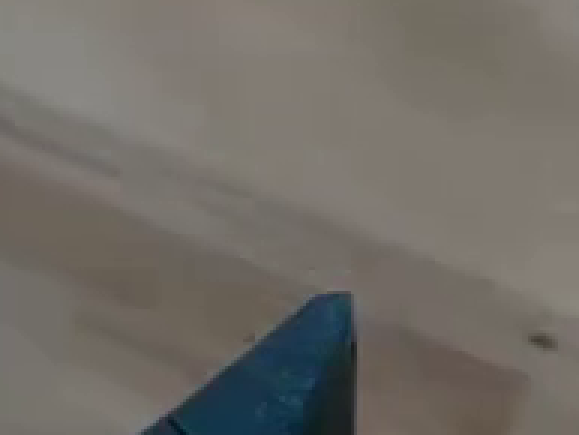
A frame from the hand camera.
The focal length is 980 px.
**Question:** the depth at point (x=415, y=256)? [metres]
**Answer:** 0.225

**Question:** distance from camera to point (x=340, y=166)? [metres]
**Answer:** 0.224

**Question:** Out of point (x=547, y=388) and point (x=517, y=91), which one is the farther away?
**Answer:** point (x=547, y=388)

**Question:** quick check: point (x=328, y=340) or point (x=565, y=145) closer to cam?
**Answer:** point (x=328, y=340)

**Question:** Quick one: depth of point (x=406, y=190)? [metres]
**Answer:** 0.223

